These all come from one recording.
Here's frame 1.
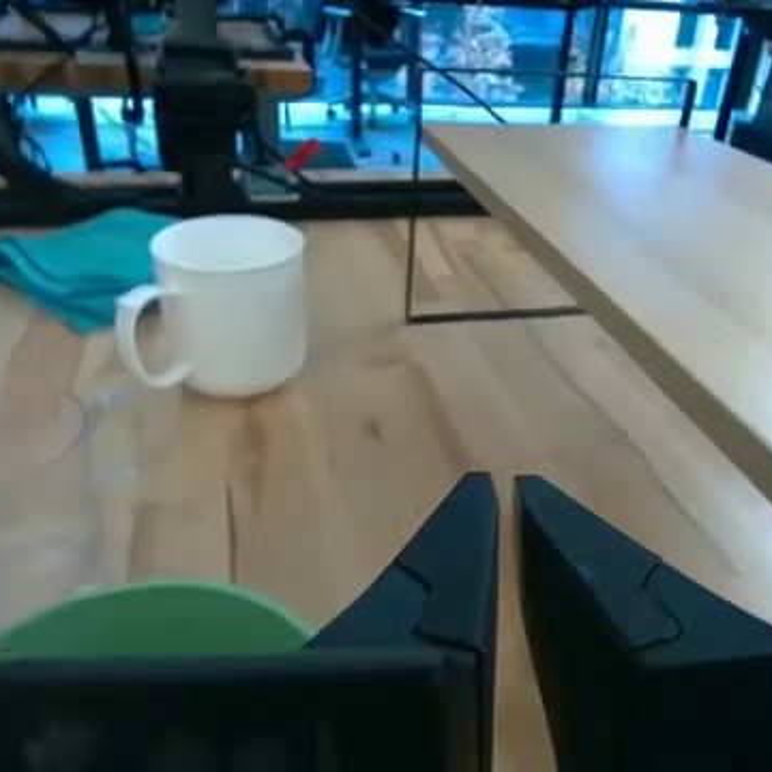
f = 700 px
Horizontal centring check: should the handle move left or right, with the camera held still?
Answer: Right.
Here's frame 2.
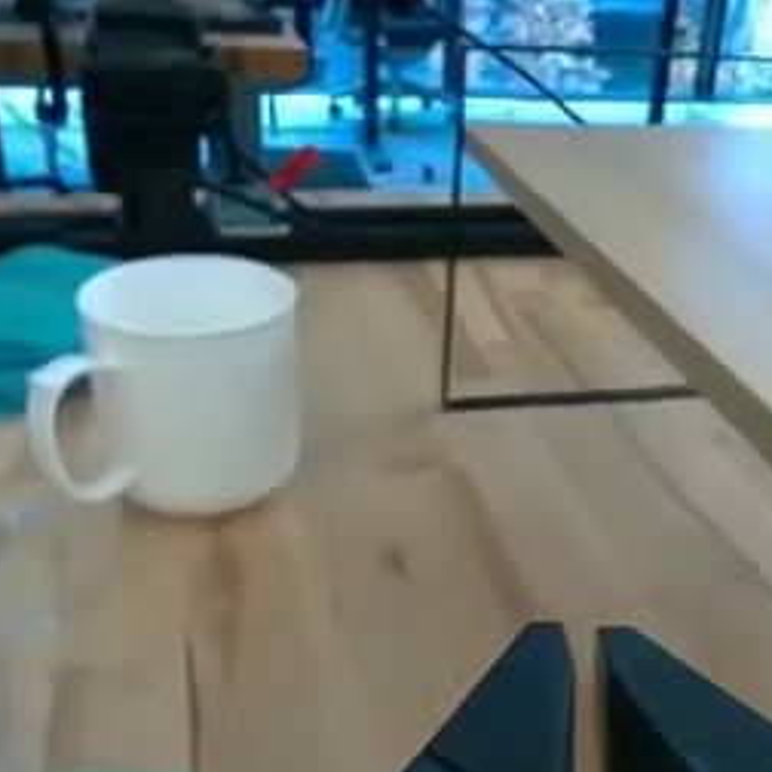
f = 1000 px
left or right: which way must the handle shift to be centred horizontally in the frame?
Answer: Right.
